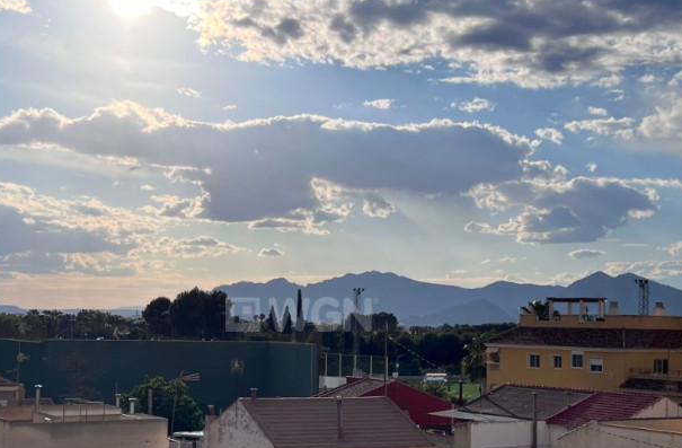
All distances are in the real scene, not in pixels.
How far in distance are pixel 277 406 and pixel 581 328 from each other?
38.2 m

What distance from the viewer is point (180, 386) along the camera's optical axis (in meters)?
64.5

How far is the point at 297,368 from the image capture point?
248ft

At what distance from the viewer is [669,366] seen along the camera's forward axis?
210 ft

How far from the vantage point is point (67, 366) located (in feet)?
245

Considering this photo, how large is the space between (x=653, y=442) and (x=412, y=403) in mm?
33755

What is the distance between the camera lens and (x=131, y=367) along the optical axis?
76.3m

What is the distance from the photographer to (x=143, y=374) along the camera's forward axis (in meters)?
76.6

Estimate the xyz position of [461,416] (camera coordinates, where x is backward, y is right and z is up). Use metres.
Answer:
(-51.72, 6.15, -9.88)

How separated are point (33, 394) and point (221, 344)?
1435 centimetres

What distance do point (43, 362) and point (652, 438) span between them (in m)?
57.8

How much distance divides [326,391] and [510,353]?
52.3ft

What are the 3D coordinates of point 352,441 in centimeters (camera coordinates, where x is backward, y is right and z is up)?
(-3371, 37, -730)

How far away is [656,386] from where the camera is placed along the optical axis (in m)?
61.5

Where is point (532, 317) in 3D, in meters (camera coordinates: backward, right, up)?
(-77.40, 14.46, -7.15)

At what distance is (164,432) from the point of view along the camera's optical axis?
4066 centimetres

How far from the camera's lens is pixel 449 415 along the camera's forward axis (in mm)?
53407

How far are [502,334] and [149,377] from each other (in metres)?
25.9

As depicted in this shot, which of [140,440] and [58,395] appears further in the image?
[58,395]
